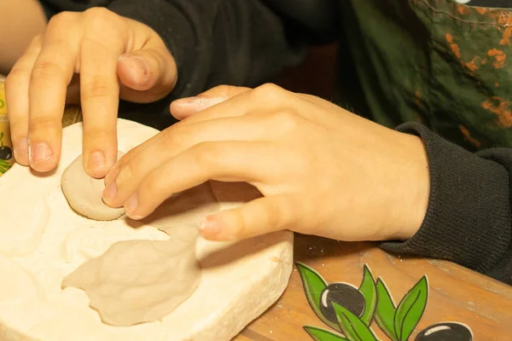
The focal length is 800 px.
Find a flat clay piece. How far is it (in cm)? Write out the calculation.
Pixel: (149, 264)
Edge pixels: (100, 314), (214, 199)
Size in pixels = √((214 − 100)² + (314 − 199)²) = 162 px
Real size ≈ 7.2 cm
Distance = focal length × real size ÷ size in pixels = 800 × 7.2 ÷ 162 = 35.6 cm
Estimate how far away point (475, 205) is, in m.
0.409
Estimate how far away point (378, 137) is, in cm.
40.4
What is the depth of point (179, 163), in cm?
35.3
